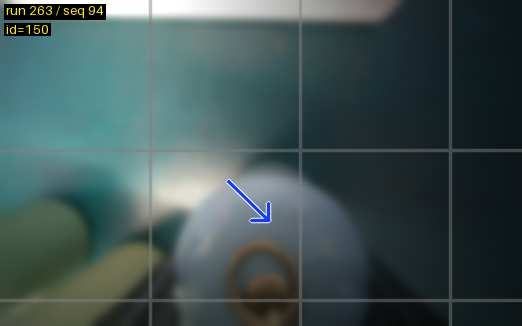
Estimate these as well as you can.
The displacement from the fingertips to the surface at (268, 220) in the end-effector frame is 3 millimetres right, 37 millimetres up and 11 millimetres back.
